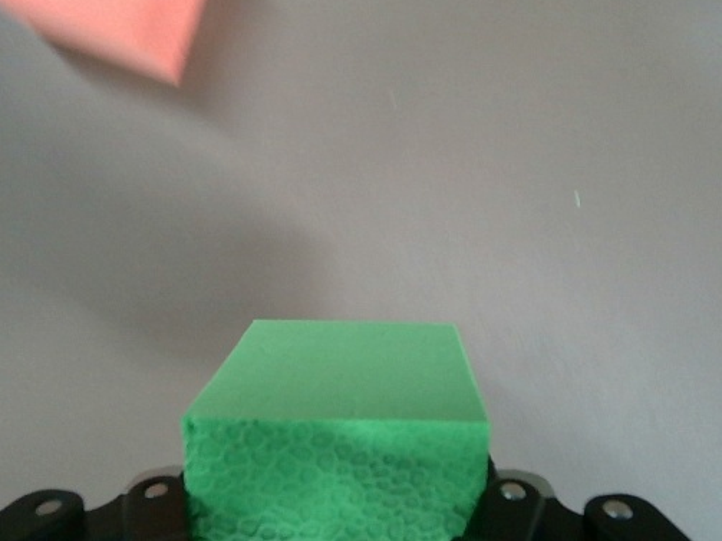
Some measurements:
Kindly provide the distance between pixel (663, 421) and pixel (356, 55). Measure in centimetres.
about 23.8 centimetres
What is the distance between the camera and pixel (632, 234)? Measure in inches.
about 10.5 inches
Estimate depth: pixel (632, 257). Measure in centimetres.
about 26.9 centimetres
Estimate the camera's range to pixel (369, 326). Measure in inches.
about 6.6 inches
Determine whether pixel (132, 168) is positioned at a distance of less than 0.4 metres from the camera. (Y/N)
Y
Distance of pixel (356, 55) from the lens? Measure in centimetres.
about 24.2 centimetres
